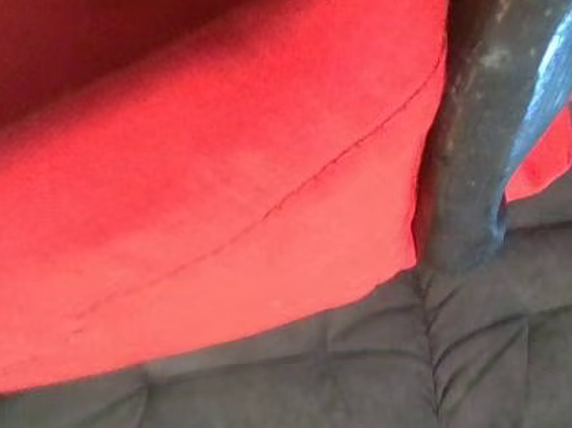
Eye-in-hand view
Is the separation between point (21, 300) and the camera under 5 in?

Yes

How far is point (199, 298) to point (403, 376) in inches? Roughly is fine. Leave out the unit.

27

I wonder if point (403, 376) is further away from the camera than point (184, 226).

Yes

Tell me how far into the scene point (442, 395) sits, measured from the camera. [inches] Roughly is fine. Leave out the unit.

28

